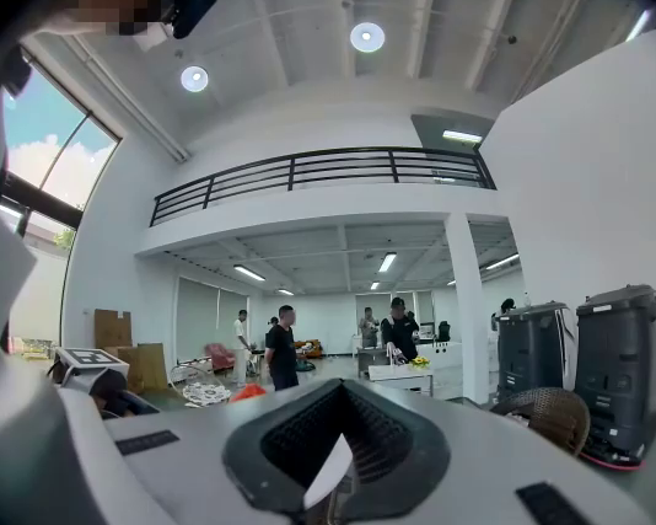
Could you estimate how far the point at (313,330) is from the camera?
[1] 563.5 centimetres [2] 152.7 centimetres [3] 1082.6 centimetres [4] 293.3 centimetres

1

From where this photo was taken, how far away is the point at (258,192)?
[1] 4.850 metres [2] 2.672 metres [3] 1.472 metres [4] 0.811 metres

2

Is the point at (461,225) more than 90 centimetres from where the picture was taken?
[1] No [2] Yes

2

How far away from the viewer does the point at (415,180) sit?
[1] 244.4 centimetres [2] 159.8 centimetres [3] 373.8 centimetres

1

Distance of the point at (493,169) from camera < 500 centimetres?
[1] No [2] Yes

2

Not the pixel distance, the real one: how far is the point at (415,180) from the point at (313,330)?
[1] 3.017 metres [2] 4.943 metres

2

